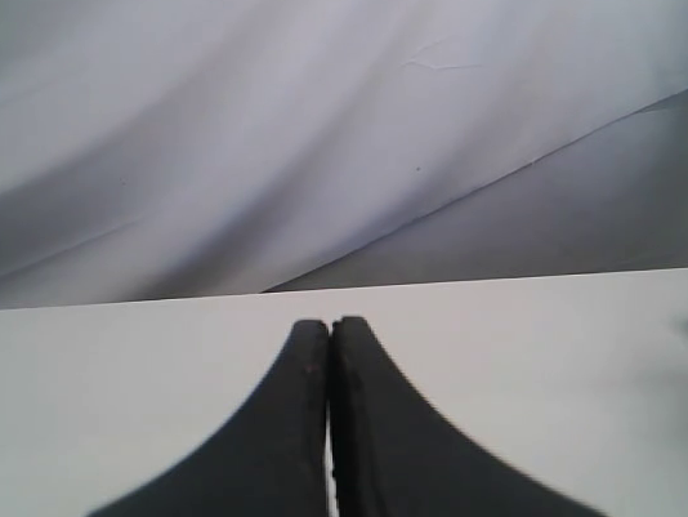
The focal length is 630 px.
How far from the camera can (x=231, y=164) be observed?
0.925 metres

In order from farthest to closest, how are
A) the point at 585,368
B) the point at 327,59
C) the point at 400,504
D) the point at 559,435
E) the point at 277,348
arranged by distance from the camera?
the point at 327,59 → the point at 277,348 → the point at 585,368 → the point at 559,435 → the point at 400,504

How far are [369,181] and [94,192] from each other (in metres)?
0.407

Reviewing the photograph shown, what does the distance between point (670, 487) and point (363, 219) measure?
0.624 m

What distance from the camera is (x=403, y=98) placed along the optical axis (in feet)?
3.028

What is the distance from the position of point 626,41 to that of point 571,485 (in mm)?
732

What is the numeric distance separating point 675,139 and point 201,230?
29.15 inches

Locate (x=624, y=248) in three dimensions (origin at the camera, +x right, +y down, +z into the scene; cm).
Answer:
(45.8, -1.8, 106.2)

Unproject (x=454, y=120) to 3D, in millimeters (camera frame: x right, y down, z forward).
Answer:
(165, -206, 944)

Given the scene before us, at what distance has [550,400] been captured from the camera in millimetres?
510

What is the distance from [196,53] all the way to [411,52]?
0.306 meters

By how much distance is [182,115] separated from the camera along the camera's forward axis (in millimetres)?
893

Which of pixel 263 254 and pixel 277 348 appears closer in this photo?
pixel 277 348

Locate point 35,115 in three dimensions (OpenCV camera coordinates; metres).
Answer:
(-0.433, -0.201, 0.874)

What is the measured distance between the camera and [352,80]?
90.5cm

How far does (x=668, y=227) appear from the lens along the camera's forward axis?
1055 millimetres

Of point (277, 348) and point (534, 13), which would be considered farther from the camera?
point (534, 13)

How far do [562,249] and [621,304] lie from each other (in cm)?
41.5

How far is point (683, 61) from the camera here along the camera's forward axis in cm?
94.6

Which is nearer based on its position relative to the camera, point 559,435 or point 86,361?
point 559,435

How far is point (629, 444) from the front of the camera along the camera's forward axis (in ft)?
1.513

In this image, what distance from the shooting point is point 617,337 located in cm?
59.1

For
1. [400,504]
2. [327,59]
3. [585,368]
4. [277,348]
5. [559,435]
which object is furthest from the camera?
[327,59]
